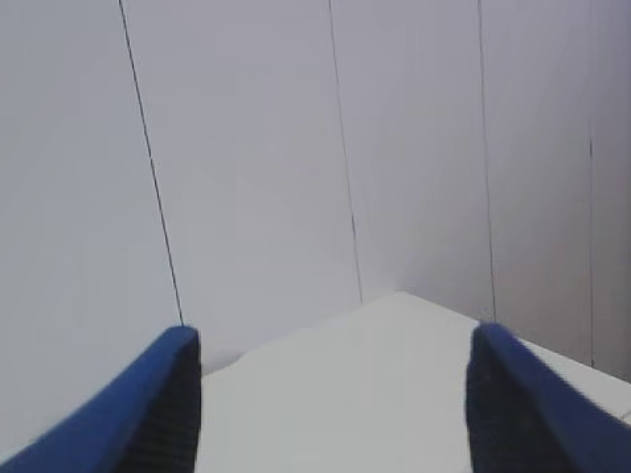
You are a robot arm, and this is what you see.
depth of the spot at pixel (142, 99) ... 1.045 m.
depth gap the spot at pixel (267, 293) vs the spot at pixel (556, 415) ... 1.182 m.
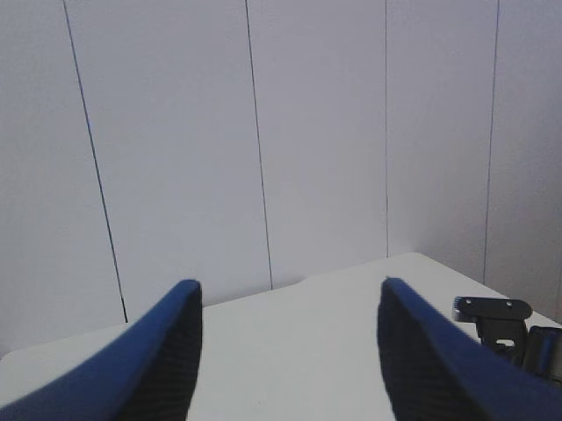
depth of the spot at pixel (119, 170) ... 1.019 m.
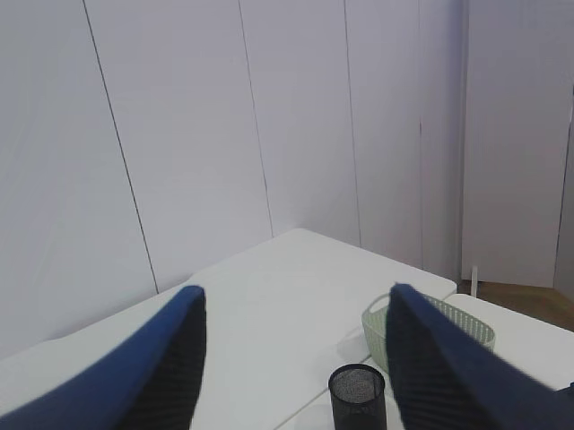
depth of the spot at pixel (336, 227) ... 1.610 m.
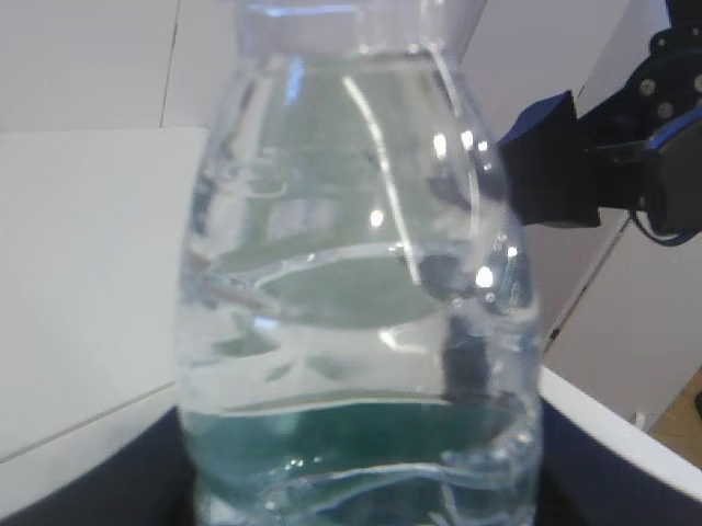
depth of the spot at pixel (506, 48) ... 1.723 m.
